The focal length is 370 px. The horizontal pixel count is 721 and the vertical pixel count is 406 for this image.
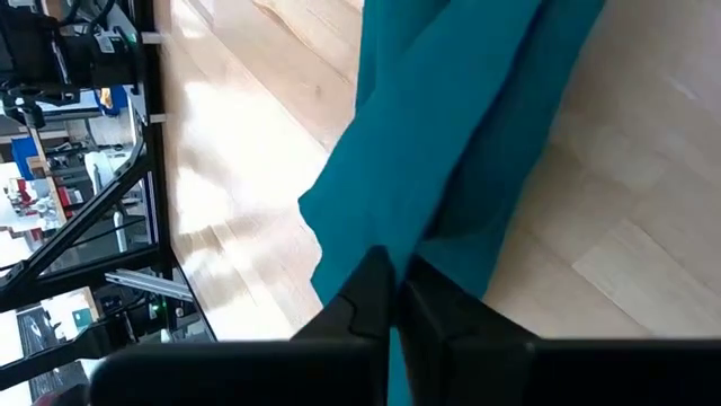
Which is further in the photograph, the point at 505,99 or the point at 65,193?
the point at 65,193

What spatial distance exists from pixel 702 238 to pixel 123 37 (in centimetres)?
54.3

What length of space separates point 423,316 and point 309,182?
0.19 metres

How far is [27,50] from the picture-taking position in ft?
1.22

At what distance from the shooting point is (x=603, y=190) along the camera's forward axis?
0.12 m

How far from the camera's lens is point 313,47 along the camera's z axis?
0.21 metres

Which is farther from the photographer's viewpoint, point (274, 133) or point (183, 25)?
point (183, 25)

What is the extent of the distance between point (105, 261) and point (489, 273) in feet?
2.24

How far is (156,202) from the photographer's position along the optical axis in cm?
59.7

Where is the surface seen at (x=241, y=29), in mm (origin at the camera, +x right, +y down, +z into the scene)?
(-87, -127, 270)

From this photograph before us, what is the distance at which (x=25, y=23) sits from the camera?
0.37 meters

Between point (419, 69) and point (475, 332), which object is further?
point (419, 69)

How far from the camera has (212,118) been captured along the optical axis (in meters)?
0.36

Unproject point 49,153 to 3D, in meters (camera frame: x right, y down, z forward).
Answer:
(-3.594, -0.551, 4.198)

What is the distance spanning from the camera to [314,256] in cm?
27.2

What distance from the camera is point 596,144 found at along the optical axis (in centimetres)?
11.5

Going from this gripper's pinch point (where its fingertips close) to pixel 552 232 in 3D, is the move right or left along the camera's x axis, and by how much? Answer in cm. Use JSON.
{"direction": "right", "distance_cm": 6.0}

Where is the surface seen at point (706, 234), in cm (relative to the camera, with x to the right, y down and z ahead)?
(9.6, 0.9, 10.0)

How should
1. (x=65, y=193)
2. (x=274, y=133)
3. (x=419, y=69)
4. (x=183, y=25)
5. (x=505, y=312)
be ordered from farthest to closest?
(x=65, y=193)
(x=183, y=25)
(x=274, y=133)
(x=505, y=312)
(x=419, y=69)

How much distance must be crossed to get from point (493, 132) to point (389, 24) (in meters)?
0.06

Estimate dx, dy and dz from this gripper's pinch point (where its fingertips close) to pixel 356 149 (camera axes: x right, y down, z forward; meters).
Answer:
(-0.012, -0.041, 0.046)

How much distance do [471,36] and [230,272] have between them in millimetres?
401

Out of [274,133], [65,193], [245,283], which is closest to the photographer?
[274,133]

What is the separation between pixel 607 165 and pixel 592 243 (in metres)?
0.03

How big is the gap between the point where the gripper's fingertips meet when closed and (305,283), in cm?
19.7

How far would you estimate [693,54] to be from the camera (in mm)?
94

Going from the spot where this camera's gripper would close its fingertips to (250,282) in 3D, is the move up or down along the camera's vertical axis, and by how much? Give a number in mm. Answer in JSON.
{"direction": "down", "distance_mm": 69}
